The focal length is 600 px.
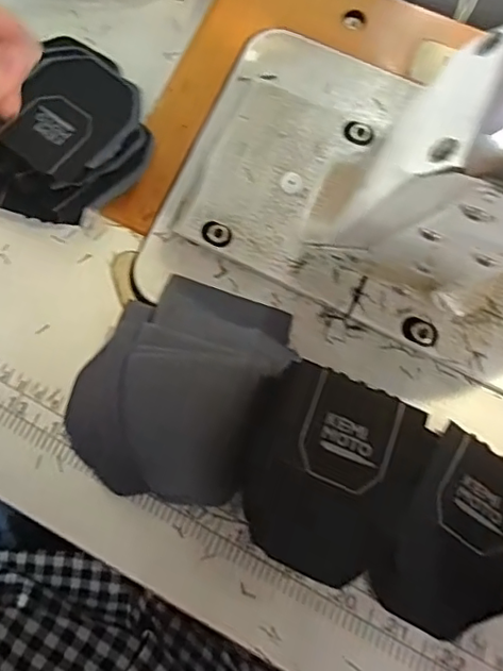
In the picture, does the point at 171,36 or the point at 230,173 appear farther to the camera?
the point at 171,36

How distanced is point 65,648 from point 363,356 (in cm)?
22.1

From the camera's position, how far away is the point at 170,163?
1.067 ft

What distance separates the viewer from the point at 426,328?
0.32 metres

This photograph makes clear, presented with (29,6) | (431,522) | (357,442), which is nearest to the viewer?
(357,442)

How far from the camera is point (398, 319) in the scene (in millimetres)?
320

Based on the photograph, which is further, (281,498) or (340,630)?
(340,630)

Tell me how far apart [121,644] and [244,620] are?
91 mm

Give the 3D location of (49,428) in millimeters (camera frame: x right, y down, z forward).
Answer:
(-103, 44, 303)

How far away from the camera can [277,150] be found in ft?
1.04

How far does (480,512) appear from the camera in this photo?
0.31 meters

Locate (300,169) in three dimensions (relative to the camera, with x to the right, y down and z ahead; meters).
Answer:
(0.025, -0.091, 0.319)

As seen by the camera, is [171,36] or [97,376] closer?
[97,376]

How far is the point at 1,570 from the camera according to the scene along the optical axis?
1.260ft

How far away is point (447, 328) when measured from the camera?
0.32 metres

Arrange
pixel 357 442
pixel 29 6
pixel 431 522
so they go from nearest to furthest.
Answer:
pixel 357 442 → pixel 431 522 → pixel 29 6

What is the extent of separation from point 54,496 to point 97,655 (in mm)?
106

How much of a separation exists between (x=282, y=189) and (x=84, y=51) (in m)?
0.14

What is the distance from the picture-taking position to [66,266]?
317 mm

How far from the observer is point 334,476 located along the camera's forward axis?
0.27 m

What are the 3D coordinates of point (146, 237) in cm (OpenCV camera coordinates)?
(-5.9, -5.5, 32.3)

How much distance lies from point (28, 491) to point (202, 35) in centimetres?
26.9

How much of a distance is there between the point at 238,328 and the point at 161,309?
0.04 metres
